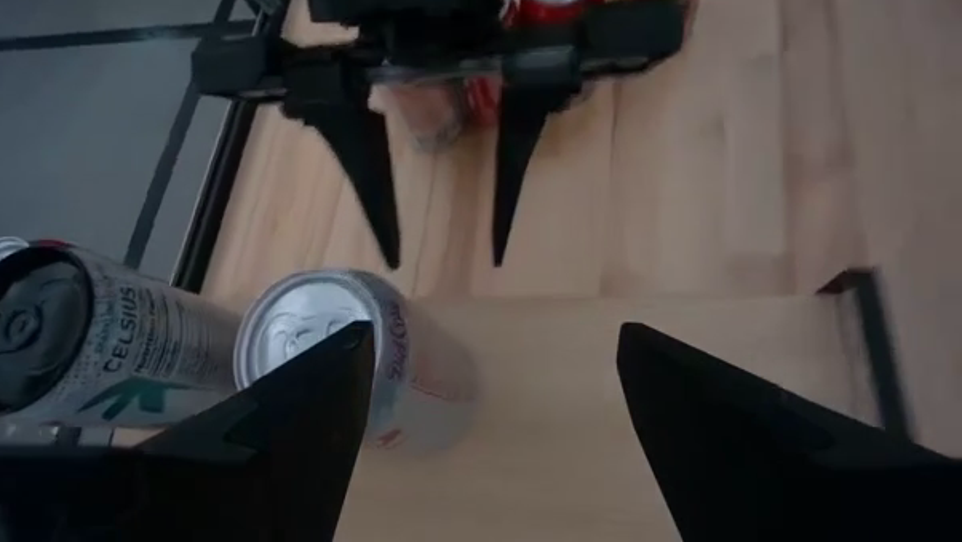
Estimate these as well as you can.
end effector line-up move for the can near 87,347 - 117 mm to the left; 20 mm down
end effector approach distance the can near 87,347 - 34 mm
